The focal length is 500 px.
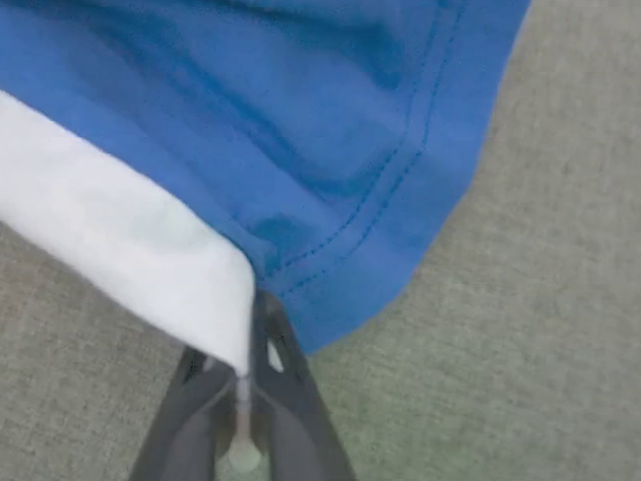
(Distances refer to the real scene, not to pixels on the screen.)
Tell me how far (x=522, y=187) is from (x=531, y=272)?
2.3 cm

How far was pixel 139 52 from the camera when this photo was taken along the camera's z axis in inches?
5.03

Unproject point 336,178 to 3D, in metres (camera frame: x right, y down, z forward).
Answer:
(0.004, -0.015, 0.127)

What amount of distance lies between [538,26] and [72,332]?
15.9cm

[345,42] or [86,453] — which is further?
[345,42]

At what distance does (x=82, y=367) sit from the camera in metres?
0.105

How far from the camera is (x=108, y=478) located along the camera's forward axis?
100 millimetres

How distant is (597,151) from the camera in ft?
0.505

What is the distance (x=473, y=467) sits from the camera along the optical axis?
118 millimetres

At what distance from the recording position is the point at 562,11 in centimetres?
17.1

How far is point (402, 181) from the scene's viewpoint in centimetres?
12.9

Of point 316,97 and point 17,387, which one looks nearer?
point 17,387

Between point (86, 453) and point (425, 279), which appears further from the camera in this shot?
point (425, 279)

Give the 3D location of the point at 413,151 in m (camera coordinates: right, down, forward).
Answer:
(0.023, -0.022, 0.132)

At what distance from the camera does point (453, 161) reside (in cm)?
13.3

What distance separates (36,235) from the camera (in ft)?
0.351

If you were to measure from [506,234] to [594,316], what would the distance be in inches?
1.19

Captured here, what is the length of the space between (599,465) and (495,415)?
0.028 m

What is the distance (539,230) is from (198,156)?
90 millimetres

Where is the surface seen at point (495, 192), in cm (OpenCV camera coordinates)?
(4.6, -1.2, 14.2)

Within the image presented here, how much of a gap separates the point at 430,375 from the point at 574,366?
0.122 feet
